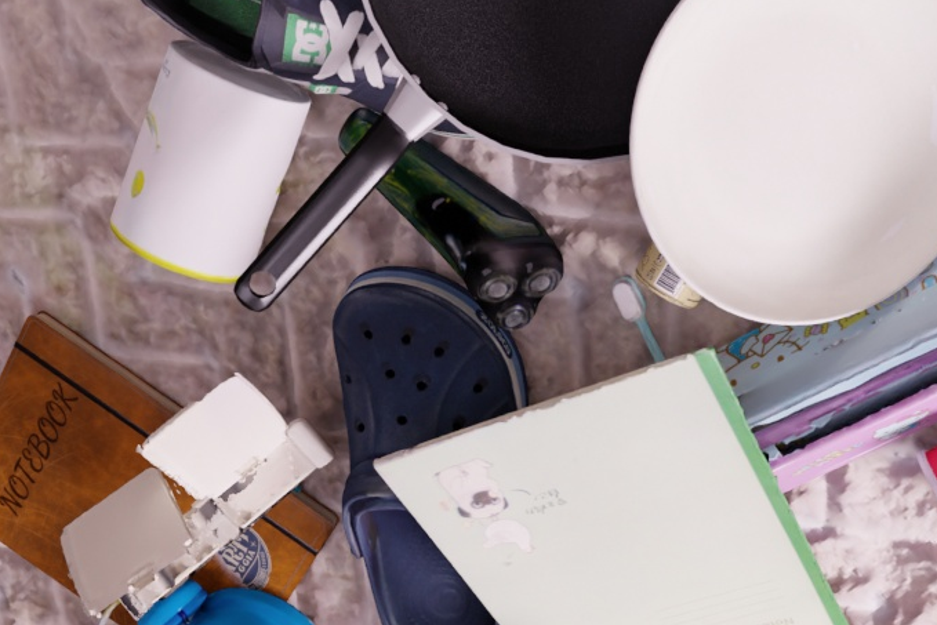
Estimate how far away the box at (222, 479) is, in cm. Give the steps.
Edge pixels: (82, 605), (305, 422)
Physical size ≈ 15.6 cm
Size in the image = √((305 − 82)² + (605 − 422)²) = 288 px
Focal length ≈ 1270 px
Distance = focal length × physical size ÷ size in the image = 1270 × 15.6 ÷ 288 = 68.8 cm
